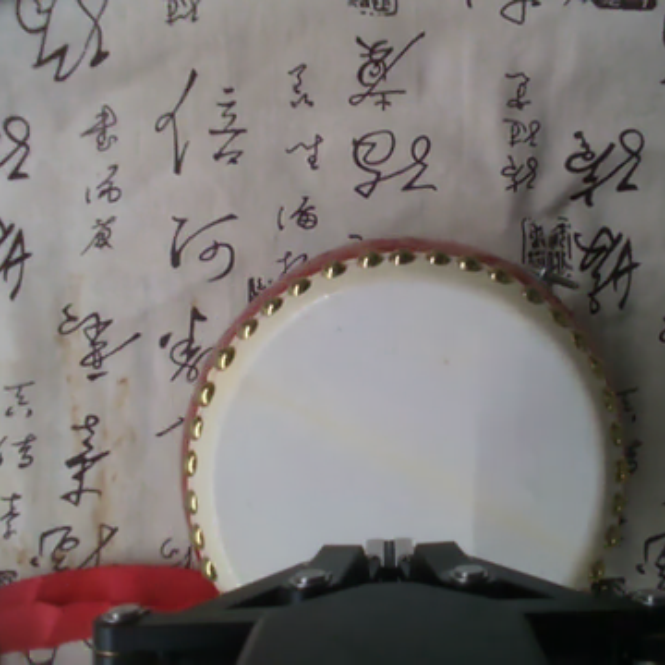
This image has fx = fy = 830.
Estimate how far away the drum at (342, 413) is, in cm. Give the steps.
Real span ≈ 15.9 cm
Opposite edges: (186, 416), (615, 410)
Apparent span = √((615 - 186)² + (416 - 410)²) = 429 px
Depth = focal length · real span / apparent span = 830 · 15.9 / 429 = 30.8 cm
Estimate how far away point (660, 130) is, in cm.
41.6
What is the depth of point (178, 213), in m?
0.413
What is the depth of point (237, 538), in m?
0.300
